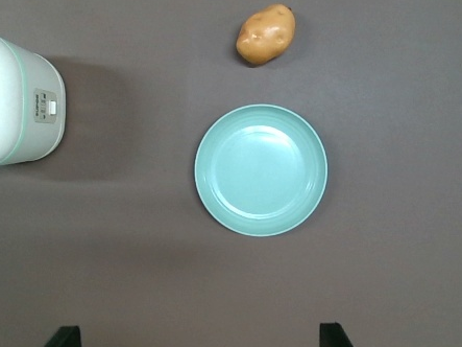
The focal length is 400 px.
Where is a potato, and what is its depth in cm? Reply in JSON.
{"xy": [268, 31], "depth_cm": 55.1}
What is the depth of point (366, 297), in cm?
64.2
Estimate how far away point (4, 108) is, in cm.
45.0
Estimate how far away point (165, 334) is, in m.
0.654
